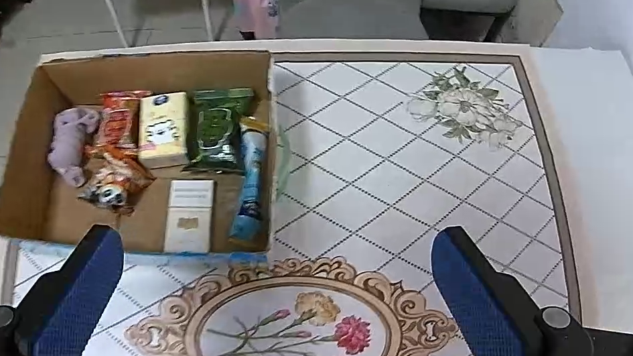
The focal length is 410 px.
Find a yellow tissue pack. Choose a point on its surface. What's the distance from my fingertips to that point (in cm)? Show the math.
Where the fingertips would meet: pixel (279, 231), depth ≈ 12.9 cm
Yellow tissue pack: pixel (163, 129), depth ≈ 53.2 cm
Ahead = object depth - fingertip depth = 53.2 - 12.9 = 40.3 cm
Right of the fingertips ≈ -14.9 cm
Down from the fingertips ≈ -2.1 cm
Distance = sqrt(ahead^2 + right^2 + down^2) = sqrt(40.3^2 + (-14.9)^2 + (-2.1)^2) = 43.0 cm
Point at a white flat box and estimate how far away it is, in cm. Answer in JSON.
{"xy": [190, 216], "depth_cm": 49.8}
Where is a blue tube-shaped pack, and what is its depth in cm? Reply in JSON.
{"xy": [250, 188], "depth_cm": 50.1}
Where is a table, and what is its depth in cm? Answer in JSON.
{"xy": [413, 144], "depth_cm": 56.9}
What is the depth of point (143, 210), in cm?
52.0
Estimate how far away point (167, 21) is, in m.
1.685
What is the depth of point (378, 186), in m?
0.539
